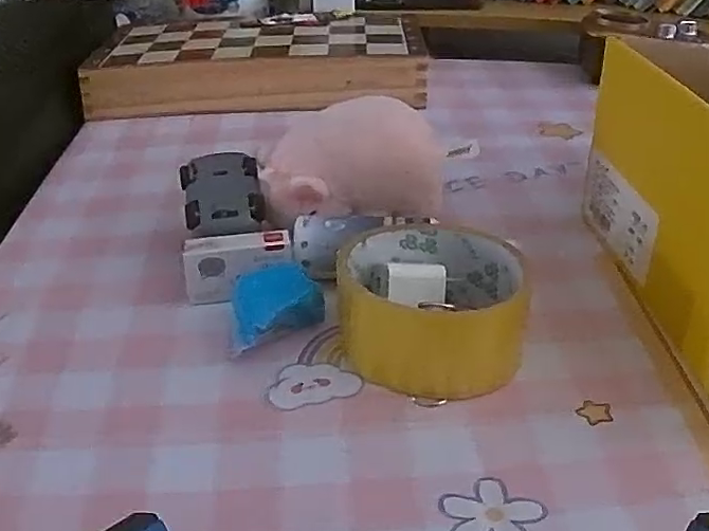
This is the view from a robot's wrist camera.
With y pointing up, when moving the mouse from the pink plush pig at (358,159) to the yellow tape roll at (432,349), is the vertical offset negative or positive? negative
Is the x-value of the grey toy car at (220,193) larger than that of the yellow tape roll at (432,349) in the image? no
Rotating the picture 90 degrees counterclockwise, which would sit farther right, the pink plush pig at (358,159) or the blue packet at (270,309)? the blue packet
